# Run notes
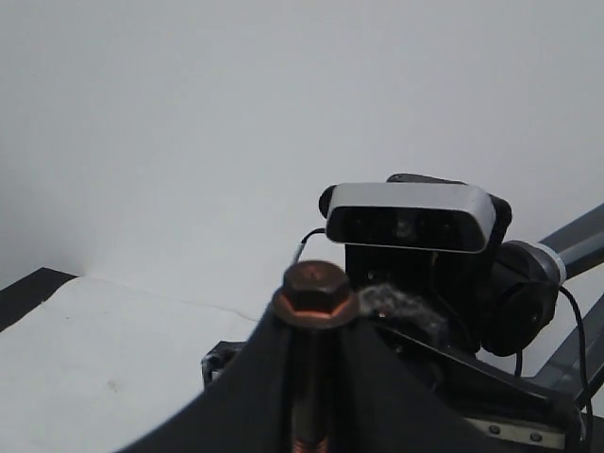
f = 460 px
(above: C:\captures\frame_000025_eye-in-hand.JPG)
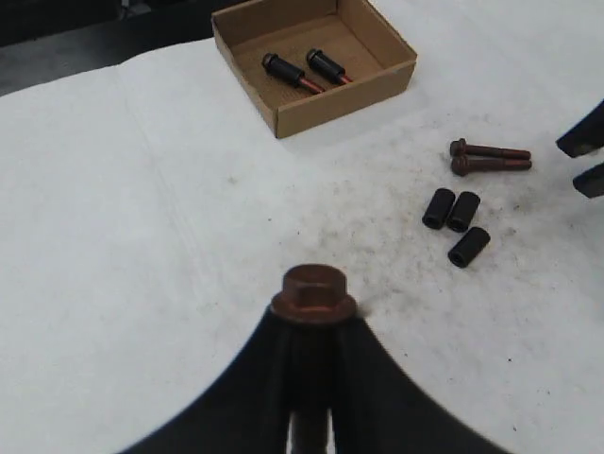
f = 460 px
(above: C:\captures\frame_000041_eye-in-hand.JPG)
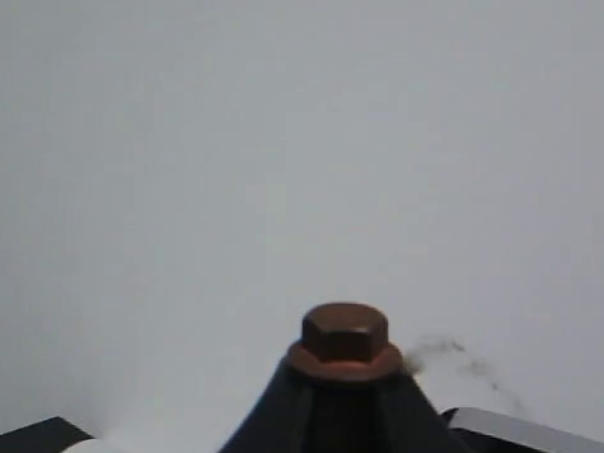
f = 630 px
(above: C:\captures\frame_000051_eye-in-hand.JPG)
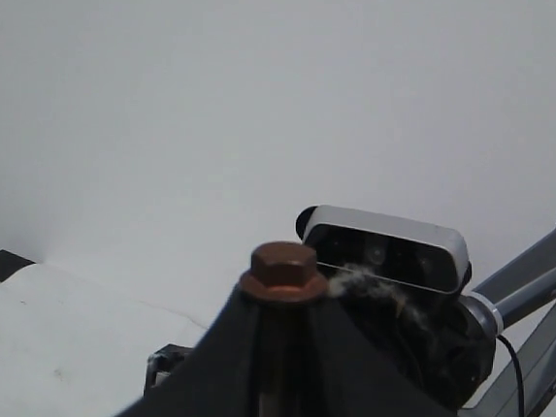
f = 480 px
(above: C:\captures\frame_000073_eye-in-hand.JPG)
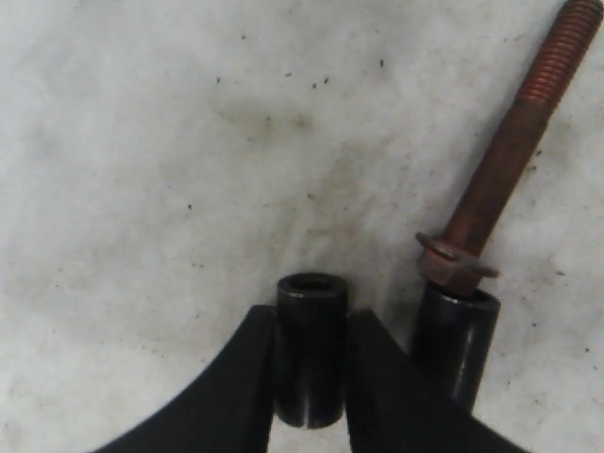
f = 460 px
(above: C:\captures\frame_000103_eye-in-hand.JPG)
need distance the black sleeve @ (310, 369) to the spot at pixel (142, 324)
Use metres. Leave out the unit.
0.047

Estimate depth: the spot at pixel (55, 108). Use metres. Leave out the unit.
0.114

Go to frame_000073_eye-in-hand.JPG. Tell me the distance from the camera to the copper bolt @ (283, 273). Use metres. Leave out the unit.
0.110

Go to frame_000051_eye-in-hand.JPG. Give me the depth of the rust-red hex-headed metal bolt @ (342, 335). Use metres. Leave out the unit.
0.102

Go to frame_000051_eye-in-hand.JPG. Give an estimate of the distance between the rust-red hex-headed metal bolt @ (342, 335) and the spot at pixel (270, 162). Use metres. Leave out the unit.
0.419

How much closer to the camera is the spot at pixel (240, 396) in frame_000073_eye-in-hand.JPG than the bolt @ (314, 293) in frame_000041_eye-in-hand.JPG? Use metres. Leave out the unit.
0.033

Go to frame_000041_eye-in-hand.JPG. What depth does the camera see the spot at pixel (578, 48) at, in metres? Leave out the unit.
0.538

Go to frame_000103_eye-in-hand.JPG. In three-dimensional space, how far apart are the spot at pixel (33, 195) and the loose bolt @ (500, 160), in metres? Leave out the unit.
0.114

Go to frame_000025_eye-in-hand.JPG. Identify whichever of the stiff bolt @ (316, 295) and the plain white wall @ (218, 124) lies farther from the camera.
plain white wall

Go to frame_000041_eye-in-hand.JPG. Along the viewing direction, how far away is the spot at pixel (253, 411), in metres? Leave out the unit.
0.071

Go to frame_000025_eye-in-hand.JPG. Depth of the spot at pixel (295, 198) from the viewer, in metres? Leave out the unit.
0.623

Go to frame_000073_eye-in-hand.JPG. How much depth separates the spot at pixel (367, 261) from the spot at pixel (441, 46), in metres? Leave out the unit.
0.300

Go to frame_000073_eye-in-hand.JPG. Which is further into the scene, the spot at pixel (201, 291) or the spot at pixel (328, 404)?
spot at pixel (201, 291)

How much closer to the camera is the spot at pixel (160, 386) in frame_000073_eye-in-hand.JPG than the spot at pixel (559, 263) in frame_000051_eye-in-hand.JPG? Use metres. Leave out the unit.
0.348

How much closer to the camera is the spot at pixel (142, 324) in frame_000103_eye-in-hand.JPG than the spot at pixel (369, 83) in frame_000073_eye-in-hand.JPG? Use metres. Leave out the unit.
0.441

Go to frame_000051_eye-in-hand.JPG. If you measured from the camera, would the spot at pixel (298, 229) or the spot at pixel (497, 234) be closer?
spot at pixel (497, 234)

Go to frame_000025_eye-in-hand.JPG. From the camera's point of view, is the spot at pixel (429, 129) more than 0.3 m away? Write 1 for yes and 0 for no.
1

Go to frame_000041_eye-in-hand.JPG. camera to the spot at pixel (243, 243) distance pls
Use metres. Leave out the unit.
0.382

